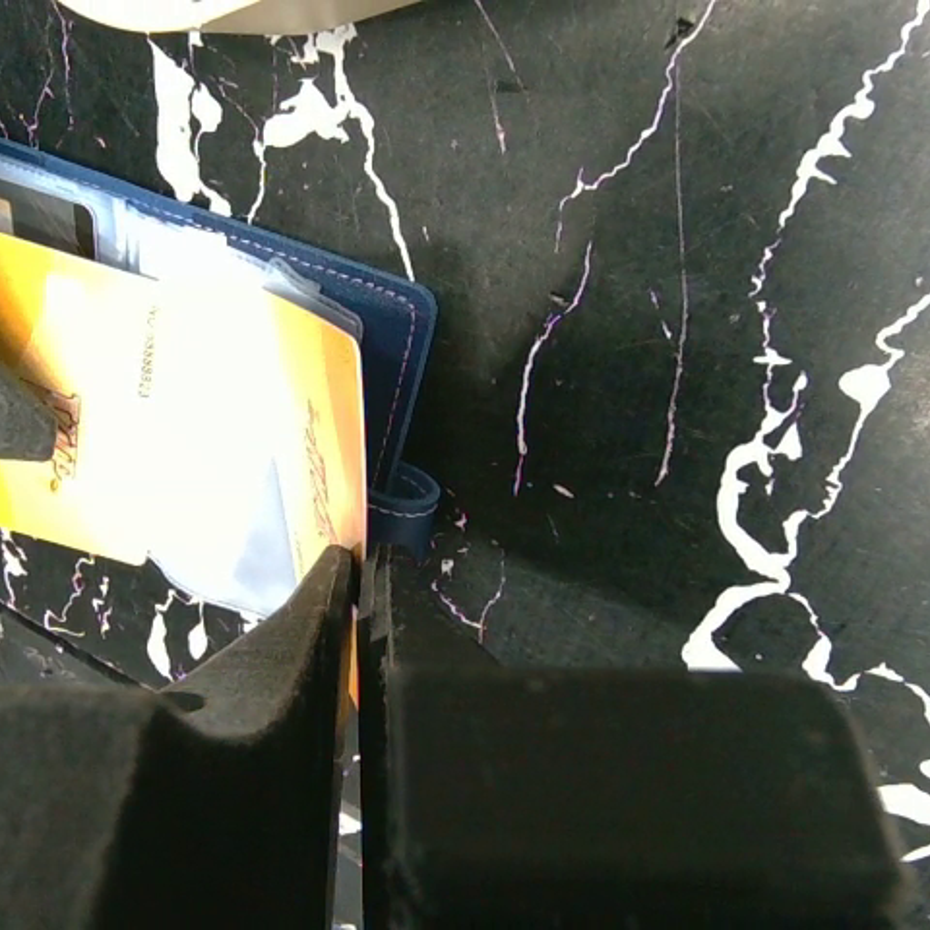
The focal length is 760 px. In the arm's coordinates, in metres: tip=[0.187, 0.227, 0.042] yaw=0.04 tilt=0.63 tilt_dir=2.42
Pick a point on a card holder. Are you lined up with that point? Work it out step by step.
Card holder: at (61, 204)
Spot straight below the gripper: (399, 521)
Error right in the image ~ -0.090 m
Error up in the image ~ 0.058 m
Image right, in the arm's axes = (cos(yaw), sin(yaw)) = (cos(0.04), sin(0.04)) = (0.999, 0.040)
Image up, in the arm's axes = (-sin(yaw), cos(yaw)) = (-0.040, 0.999)
Move = error right * image right + error up * image up = -0.090 * (0.999, 0.040) + 0.058 * (-0.040, 0.999) = (-0.092, 0.054) m
Goal = tip + move = (0.187, 0.227) + (-0.092, 0.054) = (0.095, 0.281) m
Length of the move = sqrt((-0.092)**2 + 0.054**2) = 0.107 m
Lined up (within 0.02 m)? 0.107 >= 0.02, so no
